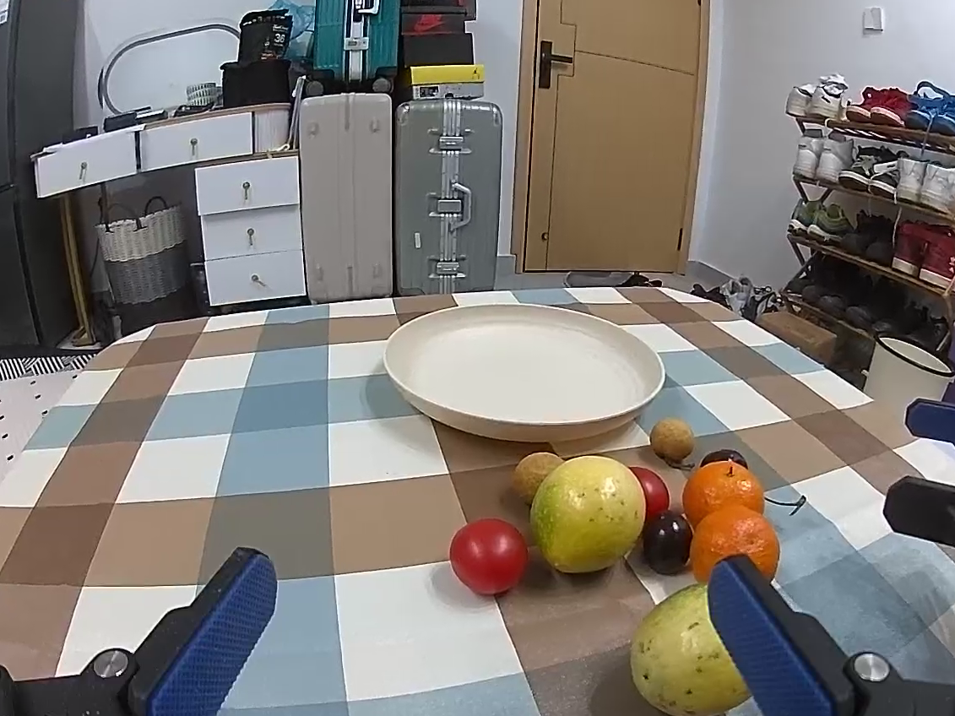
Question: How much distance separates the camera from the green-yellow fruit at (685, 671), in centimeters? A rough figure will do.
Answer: About 17 centimeters

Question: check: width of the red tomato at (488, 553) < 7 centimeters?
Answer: Yes

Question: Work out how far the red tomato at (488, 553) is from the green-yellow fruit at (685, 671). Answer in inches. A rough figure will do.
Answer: About 4 inches

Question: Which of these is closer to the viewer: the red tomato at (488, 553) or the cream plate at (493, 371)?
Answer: The red tomato

